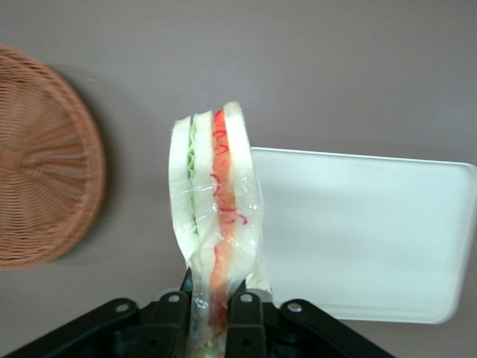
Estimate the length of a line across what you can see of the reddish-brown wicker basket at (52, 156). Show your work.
Real size ≈ 24.3 cm
Edges: (52, 71), (52, 259)
Size in pixels = 259 - 71 = 188 px
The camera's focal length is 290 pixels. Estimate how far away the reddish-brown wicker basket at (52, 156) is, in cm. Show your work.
Depth = focal length · real size / size in pixels = 290 · 24.3 / 188 = 37.5 cm
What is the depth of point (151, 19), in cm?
39.3
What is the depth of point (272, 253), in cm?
45.0
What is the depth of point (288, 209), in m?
0.439
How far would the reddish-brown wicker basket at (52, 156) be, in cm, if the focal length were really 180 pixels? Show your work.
Depth = focal length · real size / size in pixels = 180 · 24.3 / 188 = 23.3 cm
